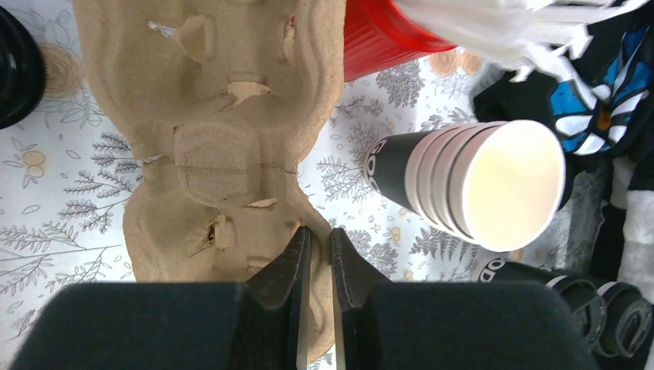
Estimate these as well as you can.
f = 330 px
1. Is the spot at (433, 318) less than 20 millimetres out from the lens? Write 1 for yes and 0 for no.
0
2. Next: the spot at (461, 205) or the spot at (43, 38), which is closer to the camera?
The spot at (461, 205).
3. Estimate the camera's range to the spot at (429, 227).
Roughly 394 millimetres.
4. am i right that the spot at (450, 116) is further from camera than the spot at (148, 237)
Write 1 for yes and 0 for no.
1
5. depth of the spot at (209, 222)
Roughly 175 millimetres.
